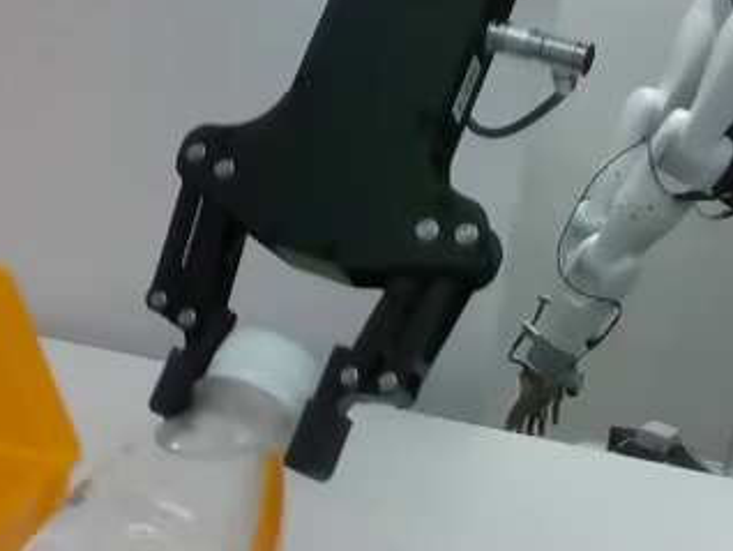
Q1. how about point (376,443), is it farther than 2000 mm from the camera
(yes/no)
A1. no

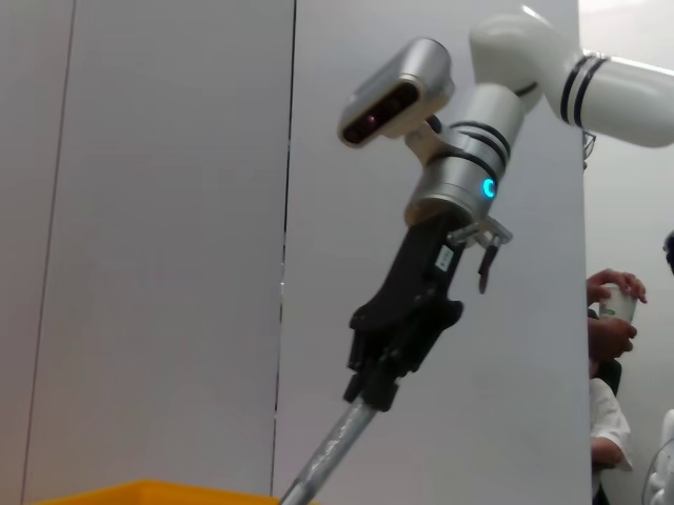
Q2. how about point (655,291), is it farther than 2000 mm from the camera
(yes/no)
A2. yes

